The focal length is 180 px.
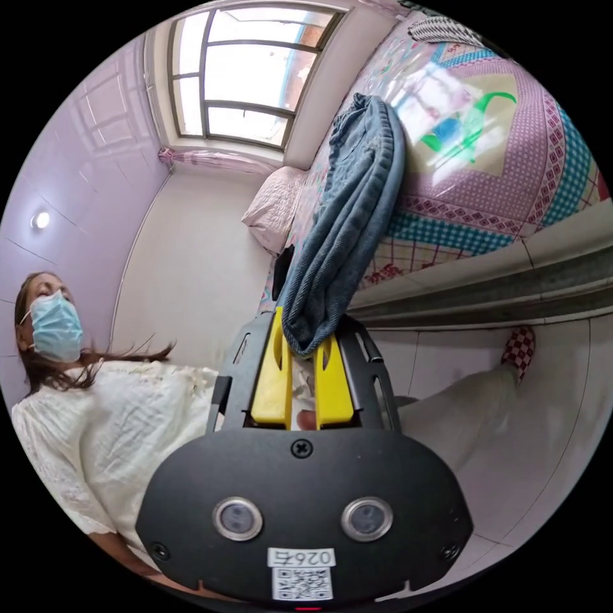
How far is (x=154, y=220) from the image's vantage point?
1.925m

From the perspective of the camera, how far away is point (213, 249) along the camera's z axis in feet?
7.175

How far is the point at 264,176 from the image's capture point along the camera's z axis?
213.3 cm

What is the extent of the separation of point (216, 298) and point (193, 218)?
1.199 metres

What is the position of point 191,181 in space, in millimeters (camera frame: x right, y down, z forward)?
(-1740, -1897, 2060)

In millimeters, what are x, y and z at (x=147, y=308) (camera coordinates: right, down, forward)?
(-2146, 15, 1908)

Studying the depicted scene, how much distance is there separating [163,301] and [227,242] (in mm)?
1174

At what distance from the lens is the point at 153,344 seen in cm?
192.2

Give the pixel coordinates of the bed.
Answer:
[514, 164]

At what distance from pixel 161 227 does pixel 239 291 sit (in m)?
1.542

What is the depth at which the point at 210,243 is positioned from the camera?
7.138ft

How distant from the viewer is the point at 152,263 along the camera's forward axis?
194.0 cm

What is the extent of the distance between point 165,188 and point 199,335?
2.313 m

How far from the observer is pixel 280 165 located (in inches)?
77.46

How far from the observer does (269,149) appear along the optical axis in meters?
1.847
